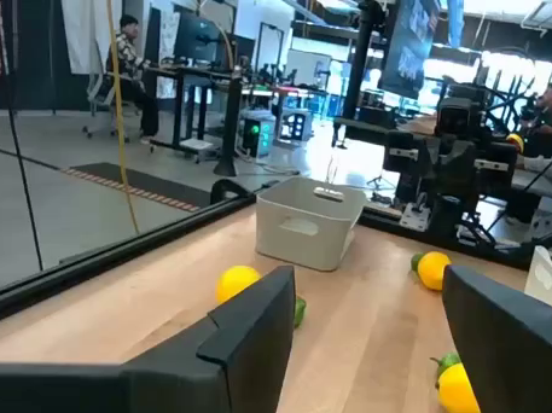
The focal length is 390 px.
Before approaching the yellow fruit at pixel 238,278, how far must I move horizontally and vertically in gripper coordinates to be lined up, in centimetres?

It's 10.8 cm to the left and 13.4 cm down.

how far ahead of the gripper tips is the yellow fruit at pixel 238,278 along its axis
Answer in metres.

About 0.257 m.

